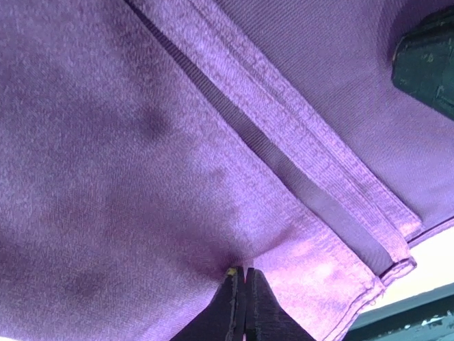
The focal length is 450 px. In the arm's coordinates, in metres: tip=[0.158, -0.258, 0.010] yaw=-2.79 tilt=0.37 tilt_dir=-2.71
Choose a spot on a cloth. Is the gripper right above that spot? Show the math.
Cloth: pixel (96, 136)
Spot straight below the gripper: (243, 273)
Offset right in the image ≈ -0.033 m
Offset up in the image ≈ 0.065 m
Image right, in the arm's axes = (cos(yaw), sin(yaw)) = (cos(-2.79), sin(-2.79)) = (-0.939, -0.344)
Image up, in the arm's axes = (-sin(yaw), cos(yaw)) = (0.344, -0.939)
Move = offset right × image right + offset up × image up = -0.033 × (-0.939, -0.344) + 0.065 × (0.344, -0.939) = (0.053, -0.050) m
Goal = tip + move = (0.158, -0.258) + (0.053, -0.050) = (0.211, -0.308) m
Distance to move = √(0.053² + (-0.050)²) = 0.073 m
Lined up (within 0.02 m)? 0.073 ≥ 0.02, so no
